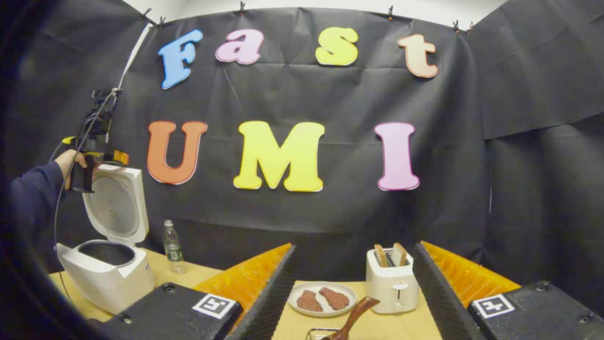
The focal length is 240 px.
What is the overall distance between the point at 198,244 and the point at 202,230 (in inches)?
3.21

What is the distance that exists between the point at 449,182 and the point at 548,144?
463mm

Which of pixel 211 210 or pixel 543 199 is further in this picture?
pixel 211 210

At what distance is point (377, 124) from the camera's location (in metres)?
0.90

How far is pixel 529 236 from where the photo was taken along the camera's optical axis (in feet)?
1.69

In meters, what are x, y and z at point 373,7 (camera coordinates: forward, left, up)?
(0.973, -0.343, 1.034)

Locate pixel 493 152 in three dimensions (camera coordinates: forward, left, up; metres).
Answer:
(0.749, -0.800, 0.072)

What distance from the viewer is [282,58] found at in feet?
3.18

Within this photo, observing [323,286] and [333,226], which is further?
[333,226]

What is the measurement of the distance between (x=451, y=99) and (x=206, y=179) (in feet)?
3.76

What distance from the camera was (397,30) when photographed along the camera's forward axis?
930 millimetres

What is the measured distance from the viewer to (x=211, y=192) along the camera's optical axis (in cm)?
93.3

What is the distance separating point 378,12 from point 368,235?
1259 mm

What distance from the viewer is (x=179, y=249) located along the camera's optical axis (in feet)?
2.40

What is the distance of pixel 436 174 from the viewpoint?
855 mm

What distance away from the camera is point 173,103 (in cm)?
97.3

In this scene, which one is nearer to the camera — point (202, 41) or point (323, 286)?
point (323, 286)
